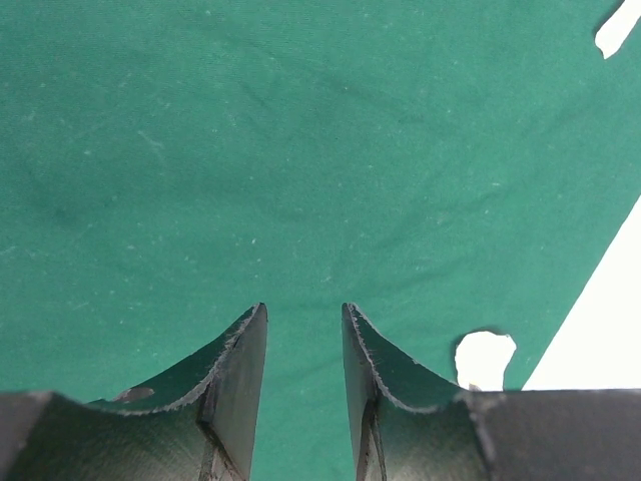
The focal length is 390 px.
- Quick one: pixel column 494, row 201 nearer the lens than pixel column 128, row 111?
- no
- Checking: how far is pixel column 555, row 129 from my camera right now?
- The depth of pixel column 555, row 129 is 255 millimetres.
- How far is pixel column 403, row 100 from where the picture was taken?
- Relative to the camera, pixel column 403, row 100 sits at a depth of 217 millimetres.
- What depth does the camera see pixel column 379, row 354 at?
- The range from the camera to pixel column 379, row 354 is 95 millimetres.
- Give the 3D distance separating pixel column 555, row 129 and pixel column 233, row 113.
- The distance from pixel column 555, row 129 to pixel column 233, row 113 is 207 millimetres.
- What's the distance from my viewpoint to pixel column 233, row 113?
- The distance between the camera and pixel column 233, row 113 comes out to 193 millimetres.
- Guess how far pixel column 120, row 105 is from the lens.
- The camera is separated from pixel column 120, row 105 by 177 millimetres.
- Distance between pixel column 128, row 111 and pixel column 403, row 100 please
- Between pixel column 128, row 111 and pixel column 403, row 100, the distance is 141 millimetres.
